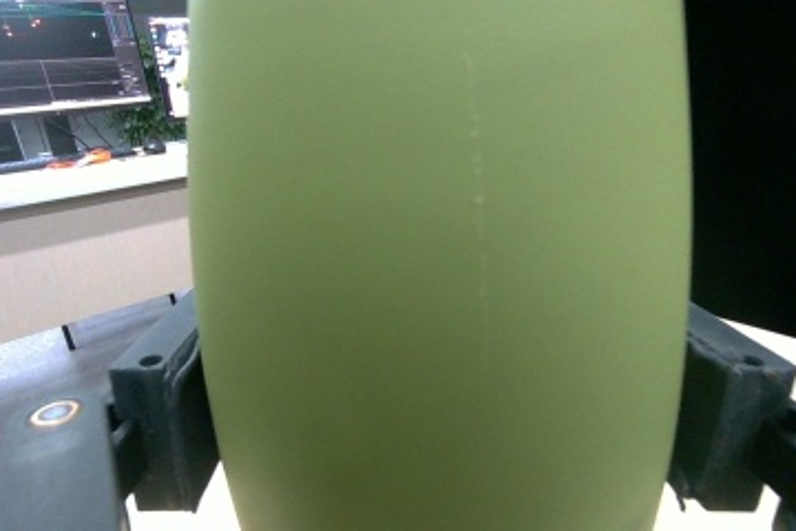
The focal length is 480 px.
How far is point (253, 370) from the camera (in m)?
0.06
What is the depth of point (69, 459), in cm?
5.6
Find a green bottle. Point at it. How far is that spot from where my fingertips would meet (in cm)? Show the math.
Where the fingertips would meet: at (425, 297), depth ≈ 11.4 cm
Green bottle: at (441, 147), depth ≈ 5.0 cm
Ahead = object depth - fingertip depth = 5.0 - 11.4 = -6.4 cm
Right of the fingertips ≈ -0.4 cm
Down from the fingertips ≈ -2.0 cm
Total distance = √(ahead² + right² + down²) = √((-6.4)² + (-0.4)² + (-2.0)²) = 6.7 cm
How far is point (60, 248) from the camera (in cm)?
131.4
